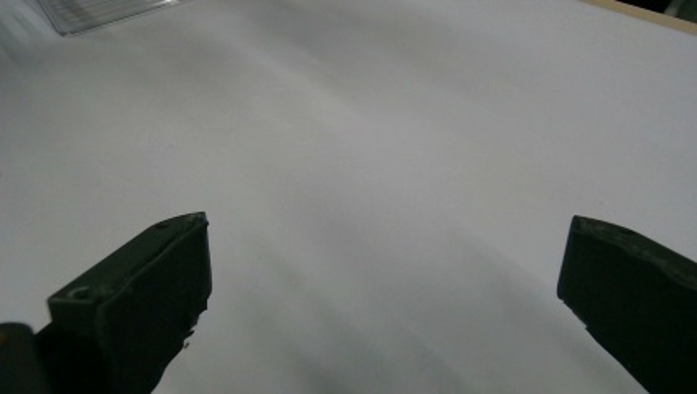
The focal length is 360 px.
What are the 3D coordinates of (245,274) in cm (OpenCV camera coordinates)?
(-4.2, 3.2, 14.7)

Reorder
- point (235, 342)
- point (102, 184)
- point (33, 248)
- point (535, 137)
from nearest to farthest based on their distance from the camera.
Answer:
1. point (235, 342)
2. point (33, 248)
3. point (102, 184)
4. point (535, 137)

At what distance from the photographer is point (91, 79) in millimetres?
238

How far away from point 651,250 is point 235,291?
0.429ft

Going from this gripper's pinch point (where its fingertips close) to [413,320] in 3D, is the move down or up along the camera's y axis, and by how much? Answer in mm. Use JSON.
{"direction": "down", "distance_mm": 41}

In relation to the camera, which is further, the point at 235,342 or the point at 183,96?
the point at 183,96

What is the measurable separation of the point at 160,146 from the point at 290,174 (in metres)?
0.077

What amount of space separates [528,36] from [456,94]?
0.107m

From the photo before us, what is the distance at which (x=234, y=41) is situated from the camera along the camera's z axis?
27.1 centimetres

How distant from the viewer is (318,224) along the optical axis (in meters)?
0.164

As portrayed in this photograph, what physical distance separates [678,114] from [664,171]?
0.198 ft

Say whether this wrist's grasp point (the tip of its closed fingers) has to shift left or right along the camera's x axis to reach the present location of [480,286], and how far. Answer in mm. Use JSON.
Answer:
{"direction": "right", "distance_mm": 45}

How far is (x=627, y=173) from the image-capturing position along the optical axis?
0.185m

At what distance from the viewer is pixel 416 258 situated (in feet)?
0.500

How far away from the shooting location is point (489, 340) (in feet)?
0.429

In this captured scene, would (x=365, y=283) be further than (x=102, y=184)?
No

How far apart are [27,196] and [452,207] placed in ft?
0.679

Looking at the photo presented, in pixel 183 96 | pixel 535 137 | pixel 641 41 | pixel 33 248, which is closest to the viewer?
pixel 33 248

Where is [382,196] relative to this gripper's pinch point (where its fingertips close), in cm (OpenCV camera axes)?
(0.7, -0.7, 6.2)

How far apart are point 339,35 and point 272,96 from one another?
0.091 meters

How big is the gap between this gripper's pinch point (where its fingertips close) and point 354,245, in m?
0.047

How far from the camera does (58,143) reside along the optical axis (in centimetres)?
19.8

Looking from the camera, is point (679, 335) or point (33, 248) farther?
point (33, 248)

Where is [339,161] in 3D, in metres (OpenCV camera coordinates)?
(-0.005, -0.019, 0.190)

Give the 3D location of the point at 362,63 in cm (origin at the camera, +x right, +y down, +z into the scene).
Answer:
(1.0, -9.5, 25.3)

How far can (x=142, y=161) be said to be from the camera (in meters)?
0.189

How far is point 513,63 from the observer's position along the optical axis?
9.99 inches
